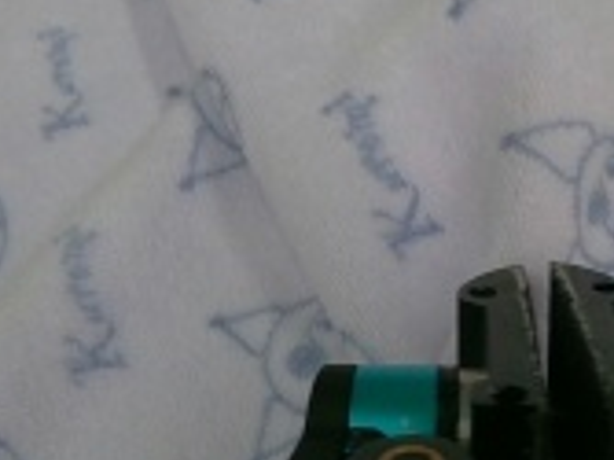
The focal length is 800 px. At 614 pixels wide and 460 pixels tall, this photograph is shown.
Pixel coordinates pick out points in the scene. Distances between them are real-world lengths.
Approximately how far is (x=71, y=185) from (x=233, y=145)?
0.033 metres

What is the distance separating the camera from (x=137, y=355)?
14.3cm

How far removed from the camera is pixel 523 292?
0.327 feet

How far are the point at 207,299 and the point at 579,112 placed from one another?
0.234 feet

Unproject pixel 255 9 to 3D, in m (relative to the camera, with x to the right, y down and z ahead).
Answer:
(-0.009, -0.043, 0.165)

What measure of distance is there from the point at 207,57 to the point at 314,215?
1.69 inches

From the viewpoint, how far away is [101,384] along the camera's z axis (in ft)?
0.469

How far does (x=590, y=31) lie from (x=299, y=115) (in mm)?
55

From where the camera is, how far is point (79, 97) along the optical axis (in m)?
0.171

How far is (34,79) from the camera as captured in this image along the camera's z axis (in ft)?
0.581

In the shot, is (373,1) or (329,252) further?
(373,1)

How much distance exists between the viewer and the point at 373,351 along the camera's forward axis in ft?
0.404

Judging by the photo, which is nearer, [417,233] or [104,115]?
[417,233]

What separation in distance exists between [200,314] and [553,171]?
0.065m

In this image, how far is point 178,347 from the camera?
0.461 ft

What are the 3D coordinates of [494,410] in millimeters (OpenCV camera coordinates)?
(18, 18, 76)

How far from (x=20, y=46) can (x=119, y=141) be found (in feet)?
0.121

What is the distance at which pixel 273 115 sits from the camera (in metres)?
0.153

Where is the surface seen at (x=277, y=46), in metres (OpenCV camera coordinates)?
(-0.005, -0.035, 0.159)

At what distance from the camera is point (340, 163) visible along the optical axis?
0.143m

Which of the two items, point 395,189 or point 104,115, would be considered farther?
point 104,115
